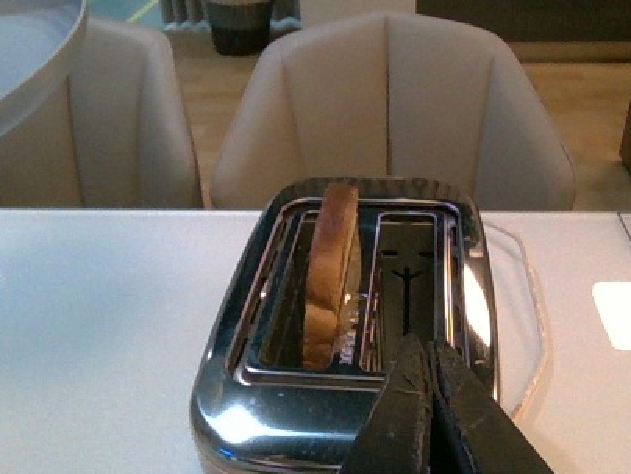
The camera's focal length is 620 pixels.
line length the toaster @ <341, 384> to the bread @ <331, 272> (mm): 63
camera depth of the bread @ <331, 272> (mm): 338
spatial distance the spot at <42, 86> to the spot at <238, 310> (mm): 150
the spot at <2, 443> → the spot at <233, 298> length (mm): 300
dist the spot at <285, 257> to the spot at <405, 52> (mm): 591
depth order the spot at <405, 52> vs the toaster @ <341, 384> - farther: spot at <405, 52>
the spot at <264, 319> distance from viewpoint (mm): 347
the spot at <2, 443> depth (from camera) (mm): 534
